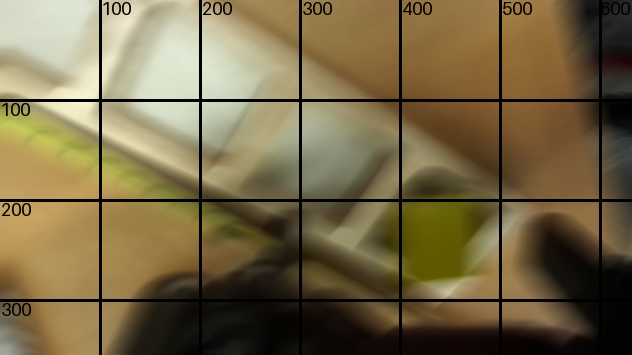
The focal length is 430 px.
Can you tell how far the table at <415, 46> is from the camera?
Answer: 5.9 inches
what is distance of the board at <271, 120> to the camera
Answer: 5.5 inches
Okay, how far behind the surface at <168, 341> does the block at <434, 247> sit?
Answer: 2.6 inches
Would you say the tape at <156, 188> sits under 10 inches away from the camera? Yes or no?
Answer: yes
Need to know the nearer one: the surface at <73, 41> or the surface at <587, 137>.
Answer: the surface at <73, 41>
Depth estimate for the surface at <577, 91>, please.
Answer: 6.4 inches
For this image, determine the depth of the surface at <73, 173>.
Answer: 6.1 inches
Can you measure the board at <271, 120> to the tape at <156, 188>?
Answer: 2.0 inches
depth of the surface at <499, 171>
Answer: 6.8 inches
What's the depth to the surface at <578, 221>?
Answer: 7.5 inches
